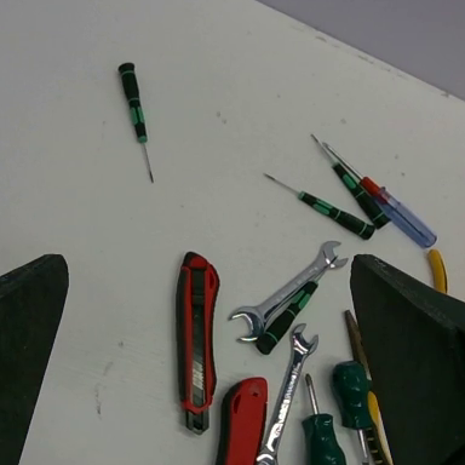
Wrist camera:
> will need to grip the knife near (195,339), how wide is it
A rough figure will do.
about 3 centimeters
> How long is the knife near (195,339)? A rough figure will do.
about 16 centimeters
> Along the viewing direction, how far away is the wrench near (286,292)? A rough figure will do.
about 48 centimeters
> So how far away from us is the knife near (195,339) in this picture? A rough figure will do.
about 42 centimeters
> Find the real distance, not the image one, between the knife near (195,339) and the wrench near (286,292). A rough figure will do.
about 12 centimeters
